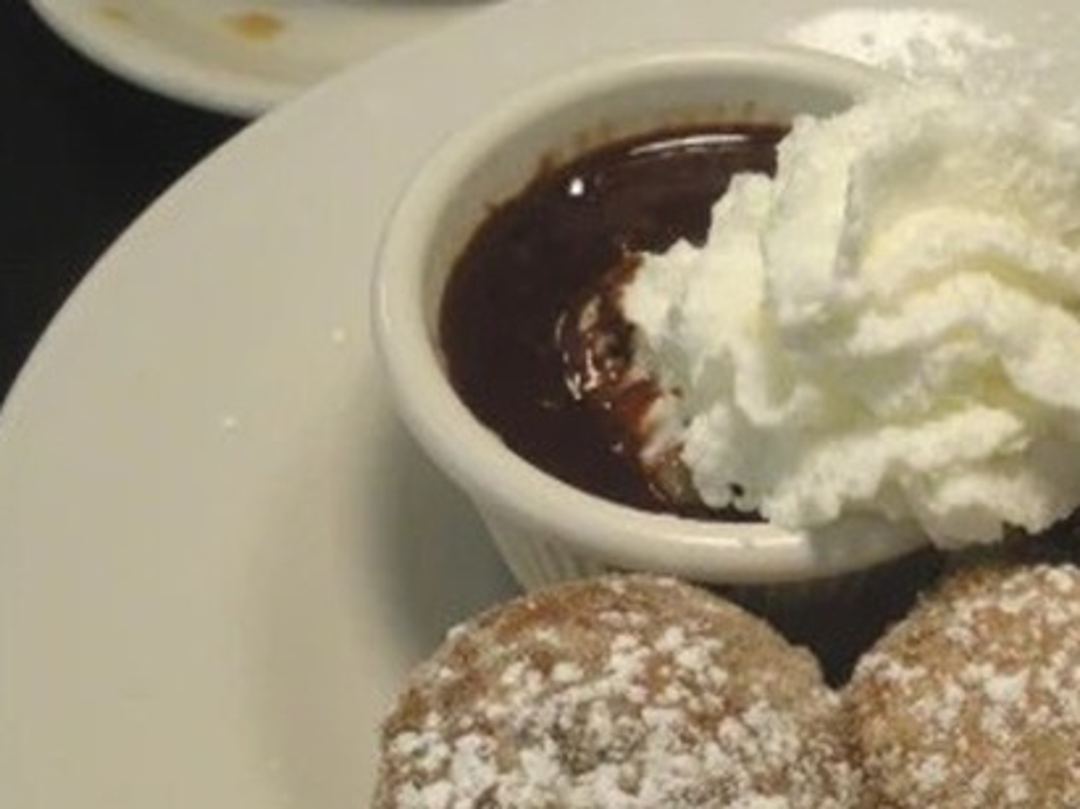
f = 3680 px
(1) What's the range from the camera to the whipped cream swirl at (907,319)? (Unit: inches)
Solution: Approximately 16.6 inches.
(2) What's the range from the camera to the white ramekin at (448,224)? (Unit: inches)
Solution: Approximately 17.8 inches.
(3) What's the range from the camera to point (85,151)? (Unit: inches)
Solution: Approximately 22.1 inches.
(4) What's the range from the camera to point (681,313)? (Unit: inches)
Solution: Approximately 17.1 inches.
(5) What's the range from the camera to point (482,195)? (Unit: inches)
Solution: Approximately 18.0 inches.
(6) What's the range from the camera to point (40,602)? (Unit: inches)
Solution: Approximately 16.8 inches.
